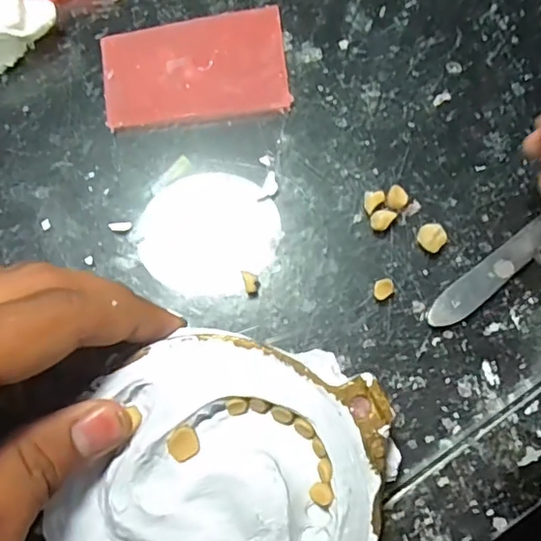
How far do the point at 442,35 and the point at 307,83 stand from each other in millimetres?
62

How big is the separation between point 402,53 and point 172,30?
0.097m

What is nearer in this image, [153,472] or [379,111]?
[153,472]

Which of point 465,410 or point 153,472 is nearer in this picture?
point 153,472

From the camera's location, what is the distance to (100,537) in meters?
0.182

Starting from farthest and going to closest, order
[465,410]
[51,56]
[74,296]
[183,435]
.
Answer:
[51,56] → [465,410] → [183,435] → [74,296]

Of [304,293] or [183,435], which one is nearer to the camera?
[183,435]

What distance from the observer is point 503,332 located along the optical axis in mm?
221

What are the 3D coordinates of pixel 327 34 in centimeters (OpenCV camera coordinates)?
(2.4, -10.0, 24.0)

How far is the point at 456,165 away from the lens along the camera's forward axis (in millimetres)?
231

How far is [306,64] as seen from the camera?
0.786 ft

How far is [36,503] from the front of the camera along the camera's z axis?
0.503ft

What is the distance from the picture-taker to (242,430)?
0.186m

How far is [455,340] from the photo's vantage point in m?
0.220

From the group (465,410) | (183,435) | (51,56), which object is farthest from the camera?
(51,56)

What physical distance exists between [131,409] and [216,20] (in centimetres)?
16.3

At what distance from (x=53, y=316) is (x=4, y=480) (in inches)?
1.79

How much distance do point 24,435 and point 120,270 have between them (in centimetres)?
7.7

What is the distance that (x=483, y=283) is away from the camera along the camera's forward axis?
0.219m

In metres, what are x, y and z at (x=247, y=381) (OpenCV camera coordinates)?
(-0.008, 0.036, 0.182)

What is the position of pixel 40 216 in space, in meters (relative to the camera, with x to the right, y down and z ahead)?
(-0.093, -0.022, 0.225)

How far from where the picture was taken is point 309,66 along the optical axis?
9.41 inches

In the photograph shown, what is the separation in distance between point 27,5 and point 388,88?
150 millimetres
